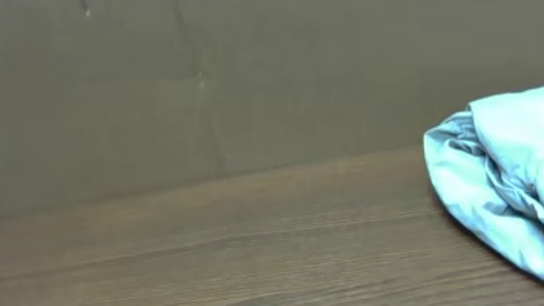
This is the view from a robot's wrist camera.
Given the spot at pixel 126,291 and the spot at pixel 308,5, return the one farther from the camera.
The spot at pixel 308,5, I'd say.
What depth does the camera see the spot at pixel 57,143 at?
Around 0.642 m.
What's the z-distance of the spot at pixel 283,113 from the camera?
0.615 m or so.
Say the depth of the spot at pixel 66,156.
Around 0.650 m.
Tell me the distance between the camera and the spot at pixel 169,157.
It's roughly 0.646 m from the lens.
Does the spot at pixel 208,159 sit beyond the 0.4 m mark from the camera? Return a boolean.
true
